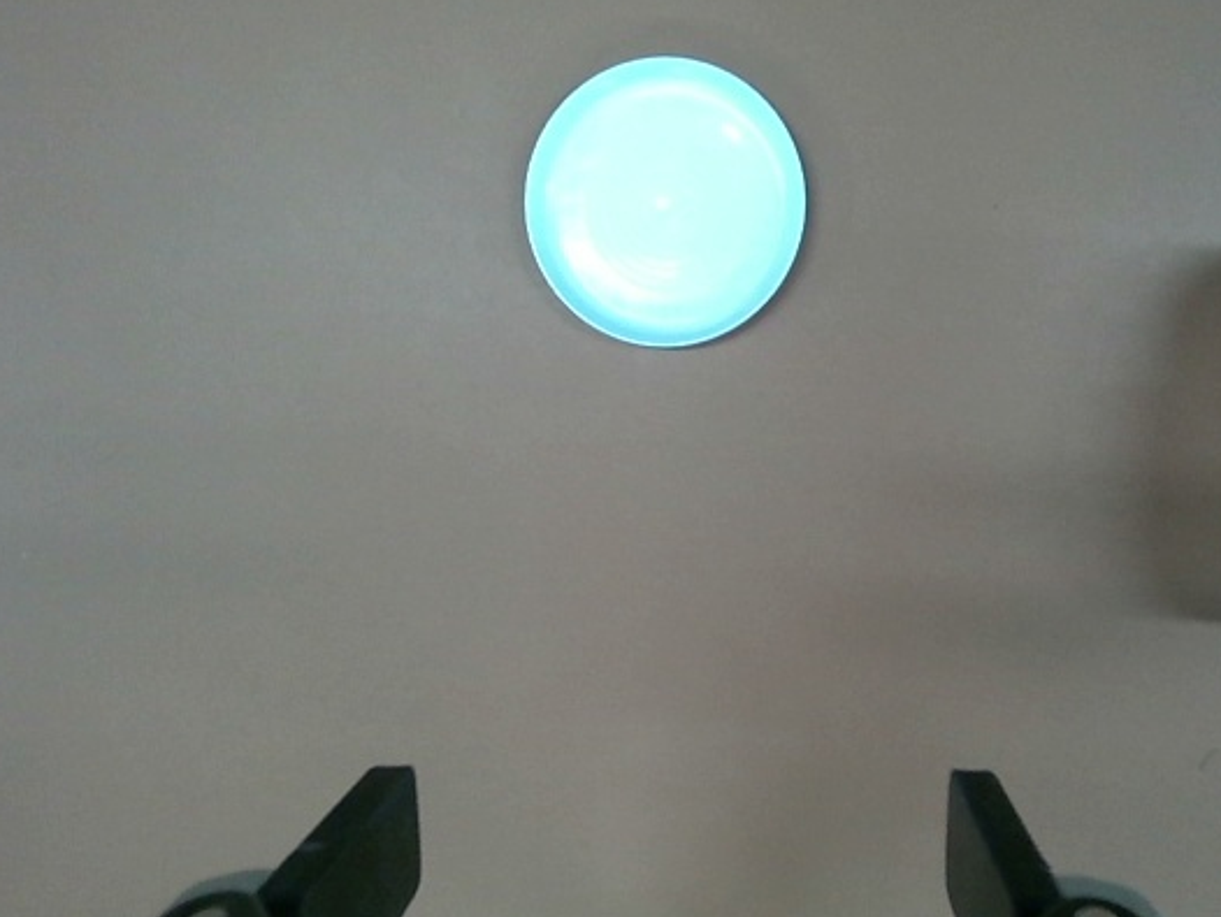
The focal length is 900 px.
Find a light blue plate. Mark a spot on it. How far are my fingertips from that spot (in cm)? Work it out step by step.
Where the fingertips would meet: pixel (682, 821), depth ≈ 16.4 cm
Light blue plate: pixel (667, 203), depth ≈ 59.6 cm
Ahead = object depth − fingertip depth = 59.6 − 16.4 = 43.2 cm
Right of the fingertips ≈ -3.7 cm
Down from the fingertips ≈ -24.7 cm
Straight-line distance = √(ahead² + right² + down²) = √(43.2² + (-3.7)² + (-24.7)²) = 49.9 cm
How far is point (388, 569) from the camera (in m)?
0.649
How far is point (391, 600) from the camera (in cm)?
65.2
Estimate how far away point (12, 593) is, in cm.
66.2
